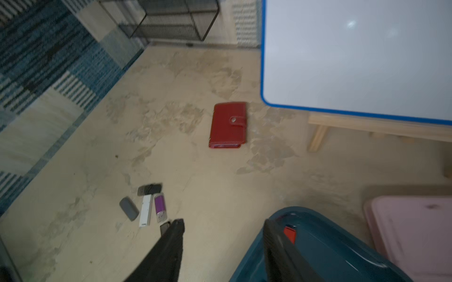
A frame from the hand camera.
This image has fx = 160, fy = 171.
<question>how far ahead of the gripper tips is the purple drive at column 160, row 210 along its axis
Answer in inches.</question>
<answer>I'd say 6.3 in.</answer>
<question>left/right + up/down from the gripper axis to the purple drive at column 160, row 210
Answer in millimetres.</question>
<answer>Shift 126 mm to the left and 171 mm down.</answer>
